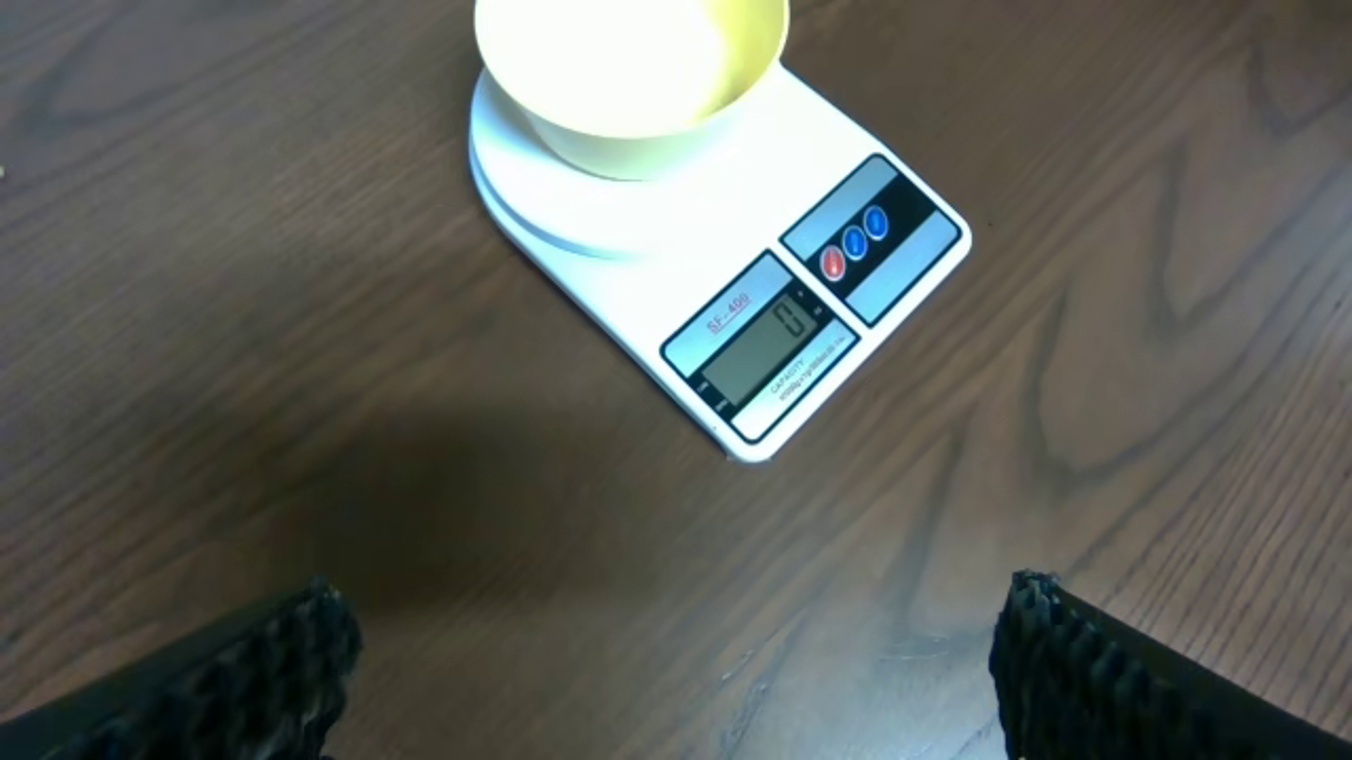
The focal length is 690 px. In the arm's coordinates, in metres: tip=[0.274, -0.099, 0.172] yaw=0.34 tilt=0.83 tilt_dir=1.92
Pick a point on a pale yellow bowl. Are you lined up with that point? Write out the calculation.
Pale yellow bowl: at (626, 74)
Where the gripper would land, going straight down: (677, 640)
Offset right in the image ≈ -0.024 m
Offset up in the image ≈ 0.225 m
Image right, in the arm's axes = (cos(yaw), sin(yaw)) = (cos(0.34), sin(0.34)) = (0.943, 0.333)
Image up, in the arm's axes = (-sin(yaw), cos(yaw)) = (-0.333, 0.943)
Move = offset right × image right + offset up × image up = -0.024 × (0.943, 0.333) + 0.225 × (-0.333, 0.943) = (-0.098, 0.204) m
New position = tip + move = (0.274, -0.099) + (-0.098, 0.204) = (0.176, 0.105) m
Length of the move = √((-0.098)² + 0.204²) = 0.226 m
Lined up (within 0.02 m)? 0.226 ≥ 0.02, so no
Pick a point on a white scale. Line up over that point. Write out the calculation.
White scale: at (748, 264)
Where the gripper would land, going straight down: (677, 640)
Offset right in the image ≈ 0.028 m
Offset up in the image ≈ 0.149 m
Image right, in the arm's axes = (cos(yaw), sin(yaw)) = (cos(0.34), sin(0.34)) = (0.943, 0.333)
Image up, in the arm's axes = (-sin(yaw), cos(yaw)) = (-0.333, 0.943)
Move = offset right × image right + offset up × image up = 0.028 × (0.943, 0.333) + 0.149 × (-0.333, 0.943) = (-0.023, 0.150) m
New position = tip + move = (0.274, -0.099) + (-0.023, 0.150) = (0.251, 0.051) m
Length of the move = √((-0.023)² + 0.150²) = 0.152 m
Lined up to begin with (within 0.02 m)? 0.152 ≥ 0.02, so no
